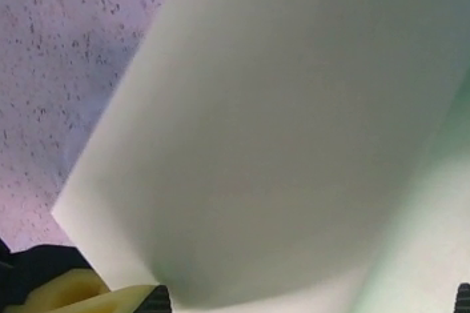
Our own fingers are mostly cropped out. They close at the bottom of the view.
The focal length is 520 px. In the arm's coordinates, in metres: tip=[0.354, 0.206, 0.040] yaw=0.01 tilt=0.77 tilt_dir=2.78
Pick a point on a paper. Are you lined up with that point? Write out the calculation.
Paper: at (242, 172)
Where the gripper would land if lowered vertically: (363, 278)
Gap right in the image ≈ -0.016 m
Gap up in the image ≈ 0.023 m
Image right, in the arm's axes = (cos(yaw), sin(yaw)) = (cos(0.01), sin(0.01)) = (1.000, 0.010)
Image up, in the arm's axes = (-sin(yaw), cos(yaw)) = (-0.010, 1.000)
Move = gap right × image right + gap up × image up = -0.016 × (1.000, 0.010) + 0.023 × (-0.010, 1.000) = (-0.016, 0.023) m
New position = tip + move = (0.354, 0.206) + (-0.016, 0.023) = (0.338, 0.229) m
Length of the move = √((-0.016)² + 0.023²) = 0.028 m
Lined up (within 0.02 m)? 0.028 ≥ 0.02, so no
